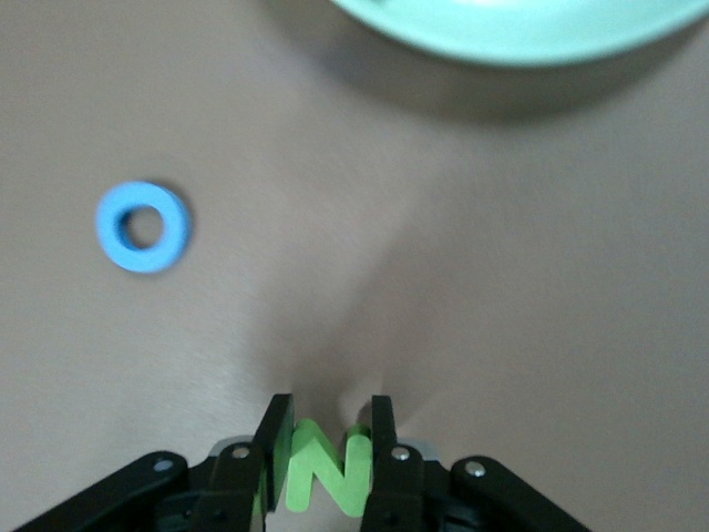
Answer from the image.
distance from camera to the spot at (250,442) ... 12.2 centimeters
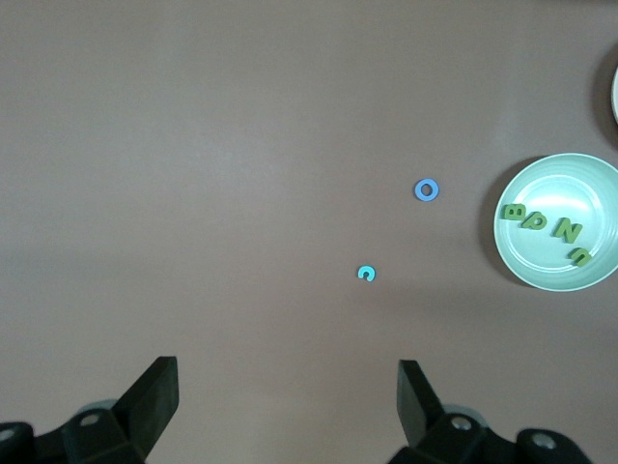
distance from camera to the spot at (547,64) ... 53.4 centimeters
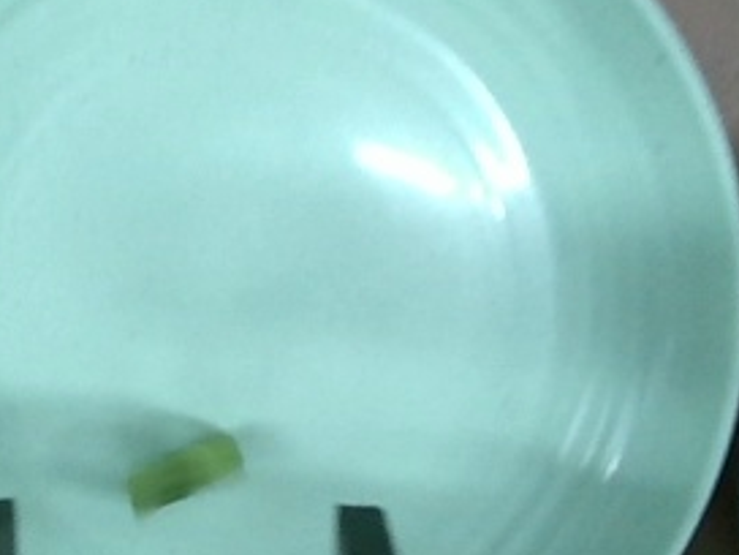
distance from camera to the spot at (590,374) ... 24.1 centimeters
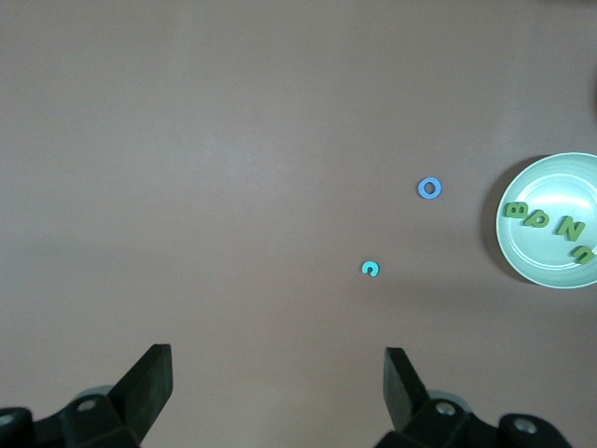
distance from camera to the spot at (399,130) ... 55.5 centimeters
